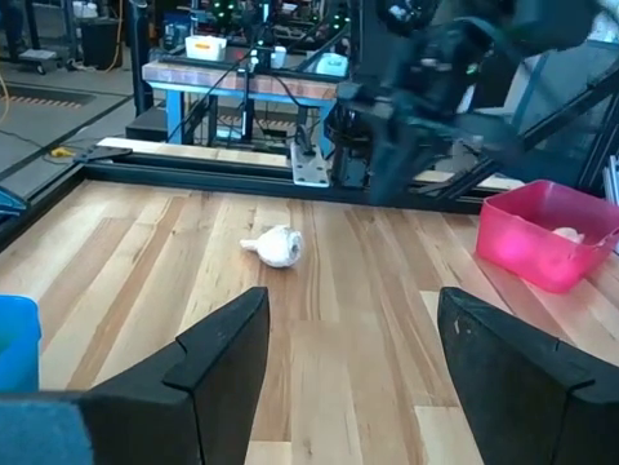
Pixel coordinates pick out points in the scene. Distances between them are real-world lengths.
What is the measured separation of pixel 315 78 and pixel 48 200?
1.262 meters

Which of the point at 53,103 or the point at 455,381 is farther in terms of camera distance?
the point at 53,103

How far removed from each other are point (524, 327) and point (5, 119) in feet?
13.953

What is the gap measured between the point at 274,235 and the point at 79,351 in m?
0.191

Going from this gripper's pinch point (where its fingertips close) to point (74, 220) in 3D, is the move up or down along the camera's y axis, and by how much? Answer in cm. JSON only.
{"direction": "up", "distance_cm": 3.4}

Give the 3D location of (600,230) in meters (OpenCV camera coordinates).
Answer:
(0.378, -0.002, 0.527)

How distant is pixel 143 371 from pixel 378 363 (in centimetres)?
28.9

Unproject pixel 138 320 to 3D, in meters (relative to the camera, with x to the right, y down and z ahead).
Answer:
(-0.139, 0.072, 0.341)

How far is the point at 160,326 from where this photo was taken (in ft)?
1.109

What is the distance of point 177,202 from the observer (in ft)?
1.765

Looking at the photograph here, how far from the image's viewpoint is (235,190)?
0.584 meters

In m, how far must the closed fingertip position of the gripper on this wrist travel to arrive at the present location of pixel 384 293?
0.313

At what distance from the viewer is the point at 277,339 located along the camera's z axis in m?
0.341

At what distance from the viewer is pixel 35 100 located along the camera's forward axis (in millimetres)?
3941

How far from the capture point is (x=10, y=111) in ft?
11.720

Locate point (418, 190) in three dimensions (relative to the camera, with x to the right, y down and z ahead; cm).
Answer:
(16.0, -6.1, 60.7)

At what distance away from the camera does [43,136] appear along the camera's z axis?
318.9 centimetres

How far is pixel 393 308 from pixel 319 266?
92 millimetres

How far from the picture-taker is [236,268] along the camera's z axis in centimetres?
42.3

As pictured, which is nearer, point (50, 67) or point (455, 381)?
point (455, 381)

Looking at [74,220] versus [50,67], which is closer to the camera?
[74,220]

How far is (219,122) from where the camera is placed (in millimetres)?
2457

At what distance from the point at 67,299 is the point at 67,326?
0.116ft

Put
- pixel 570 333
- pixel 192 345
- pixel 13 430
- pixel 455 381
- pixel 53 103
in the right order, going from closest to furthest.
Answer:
pixel 13 430, pixel 192 345, pixel 455 381, pixel 570 333, pixel 53 103

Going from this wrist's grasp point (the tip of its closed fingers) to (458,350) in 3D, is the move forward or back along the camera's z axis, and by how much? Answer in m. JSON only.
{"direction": "back", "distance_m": 0.017}

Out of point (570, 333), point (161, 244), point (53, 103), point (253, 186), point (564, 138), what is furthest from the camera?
point (53, 103)

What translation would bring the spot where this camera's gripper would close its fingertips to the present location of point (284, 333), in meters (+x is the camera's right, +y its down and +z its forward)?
(-0.034, 0.064, 0.237)
